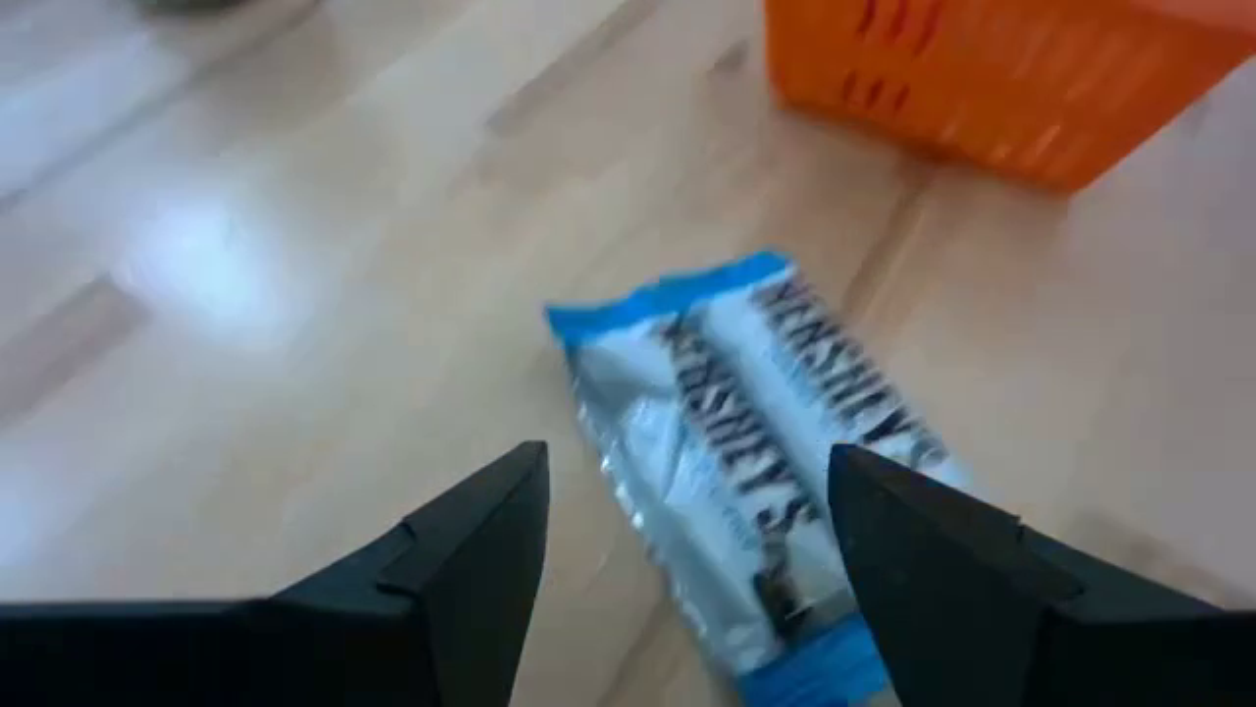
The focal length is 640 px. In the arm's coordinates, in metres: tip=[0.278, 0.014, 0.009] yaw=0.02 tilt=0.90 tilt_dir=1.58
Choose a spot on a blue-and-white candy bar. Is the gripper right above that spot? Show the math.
Blue-and-white candy bar: at (772, 462)
Going straight down, the gripper lands at: (687, 491)
Offset right in the image ≈ 0.017 m
Offset up in the image ≈ 0.006 m
Image right, in the arm's axes = (cos(yaw), sin(yaw)) = (cos(0.02), sin(0.02)) = (1.000, 0.020)
Image up, in the arm's axes = (-sin(yaw), cos(yaw)) = (-0.020, 1.000)
Move = offset right × image right + offset up × image up = 0.017 × (1.000, 0.020) + 0.006 × (-0.020, 1.000) = (0.017, 0.006) m
Goal = tip + move = (0.278, 0.014) + (0.017, 0.006) = (0.295, 0.020) m
Length of the move = √(0.017² + 0.006²) = 0.018 m
Lined up (within 0.02 m)? 0.018 < 0.02, so yes
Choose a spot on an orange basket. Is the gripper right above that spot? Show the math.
Orange basket: at (982, 79)
Going straight down, the gripper lands at: (687, 491)
Offset right in the image ≈ 0.070 m
Offset up in the image ≈ 0.090 m
Image right, in the arm's axes = (cos(yaw), sin(yaw)) = (cos(0.02), sin(0.02)) = (1.000, 0.020)
Image up, in the arm's axes = (-sin(yaw), cos(yaw)) = (-0.020, 1.000)
Move = offset right × image right + offset up × image up = 0.070 × (1.000, 0.020) + 0.090 × (-0.020, 1.000) = (0.068, 0.091) m
Goal = tip + move = (0.278, 0.014) + (0.068, 0.091) = (0.346, 0.105) m
Length of the move = √(0.068² + 0.091²) = 0.114 m
Lined up (within 0.02 m)? 0.114 ≥ 0.02, so no
